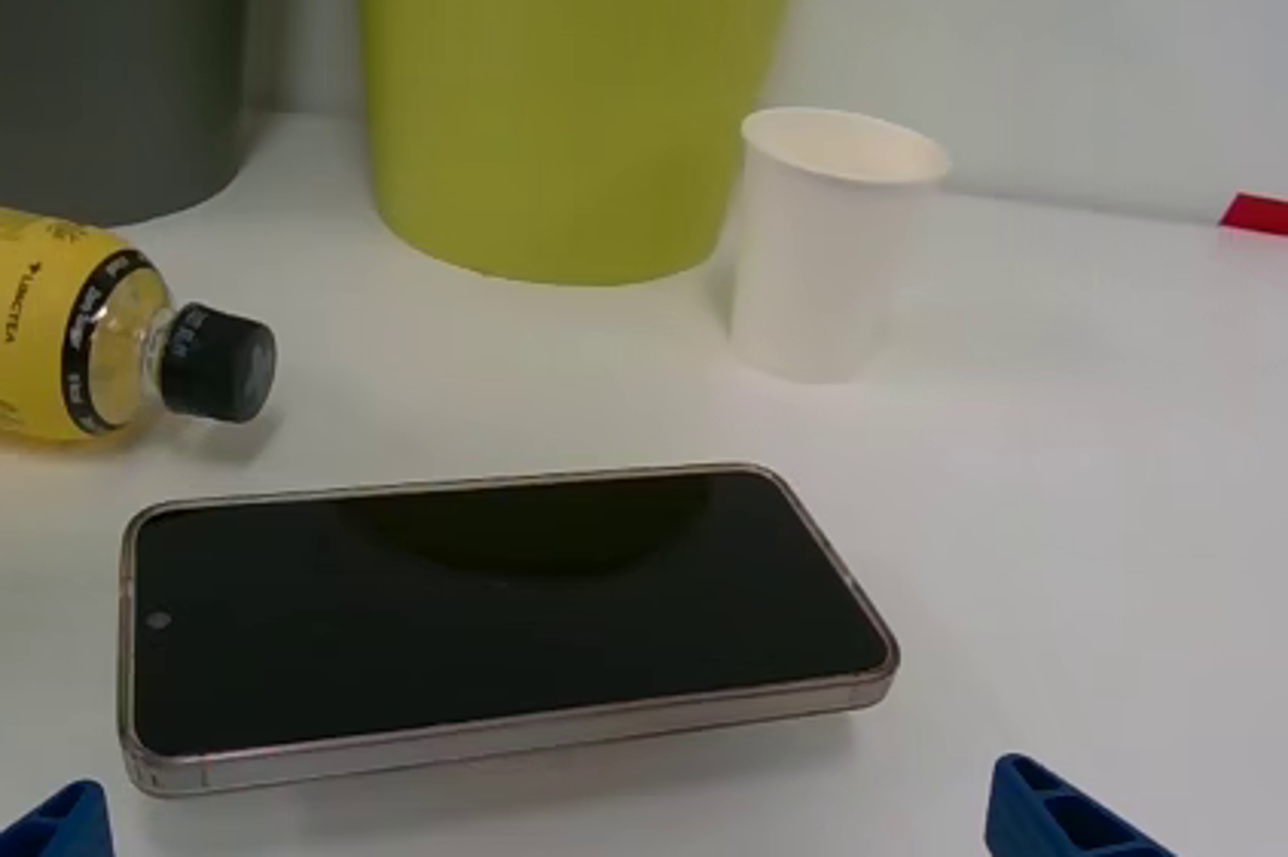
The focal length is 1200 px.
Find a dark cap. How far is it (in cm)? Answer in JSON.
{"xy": [206, 364], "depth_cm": 33.2}
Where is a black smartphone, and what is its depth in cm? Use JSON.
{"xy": [248, 641], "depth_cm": 24.2}
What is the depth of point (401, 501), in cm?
28.7
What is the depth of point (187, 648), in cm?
23.8
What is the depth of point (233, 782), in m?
0.218
